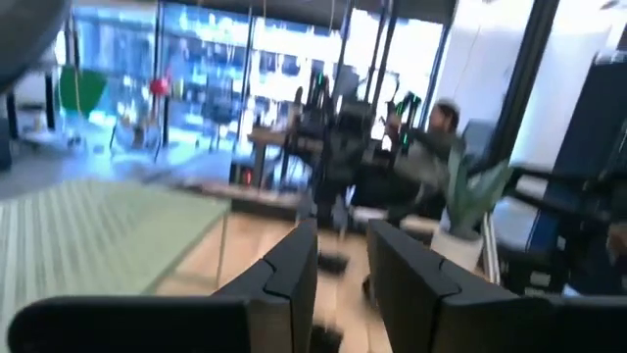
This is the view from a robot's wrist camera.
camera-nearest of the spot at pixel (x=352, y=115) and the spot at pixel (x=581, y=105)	The spot at pixel (x=352, y=115).
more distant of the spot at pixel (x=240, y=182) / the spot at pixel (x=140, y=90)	The spot at pixel (x=140, y=90).
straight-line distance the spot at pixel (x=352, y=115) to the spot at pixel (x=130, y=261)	45 centimetres.
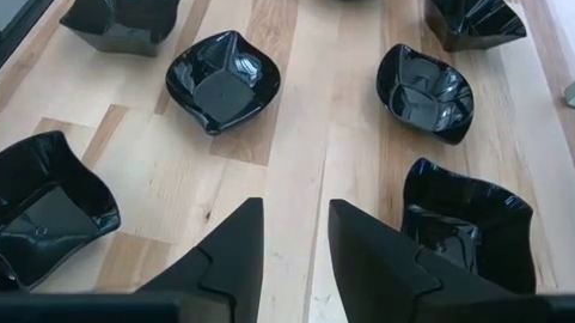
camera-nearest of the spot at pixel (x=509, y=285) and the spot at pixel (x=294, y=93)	The spot at pixel (x=509, y=285).
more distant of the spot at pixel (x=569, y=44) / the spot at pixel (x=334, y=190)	The spot at pixel (x=569, y=44).
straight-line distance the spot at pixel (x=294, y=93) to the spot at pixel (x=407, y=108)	10 centimetres.
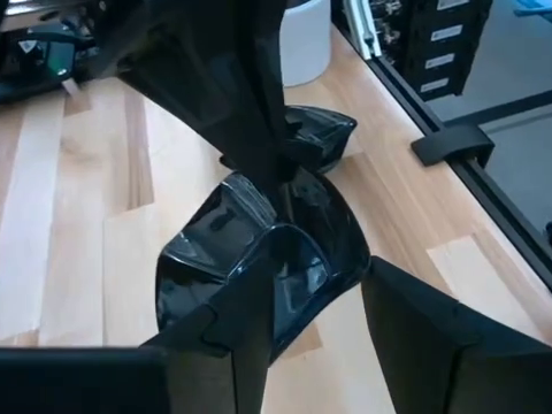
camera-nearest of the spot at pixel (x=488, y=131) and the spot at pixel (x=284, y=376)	The spot at pixel (x=284, y=376).
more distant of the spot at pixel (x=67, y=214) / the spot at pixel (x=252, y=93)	The spot at pixel (x=67, y=214).
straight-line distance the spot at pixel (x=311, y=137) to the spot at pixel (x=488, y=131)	143 centimetres.
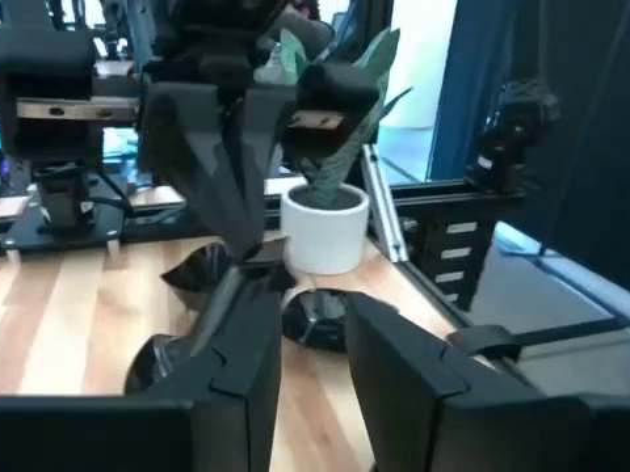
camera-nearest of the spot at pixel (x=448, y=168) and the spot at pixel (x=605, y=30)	The spot at pixel (x=605, y=30).
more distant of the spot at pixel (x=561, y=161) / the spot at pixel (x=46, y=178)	The spot at pixel (x=561, y=161).
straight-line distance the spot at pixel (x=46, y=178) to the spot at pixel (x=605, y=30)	236 centimetres.
